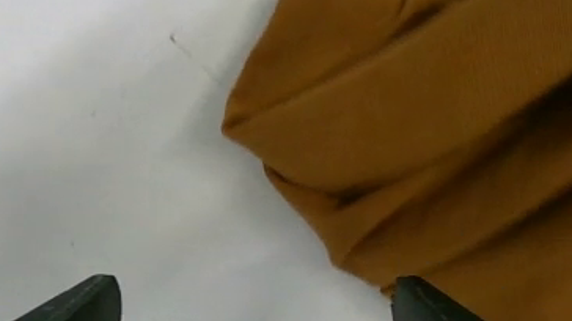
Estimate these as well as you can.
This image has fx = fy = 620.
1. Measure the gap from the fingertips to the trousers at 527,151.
Approx. 0.096 m.
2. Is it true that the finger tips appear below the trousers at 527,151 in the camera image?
Yes.
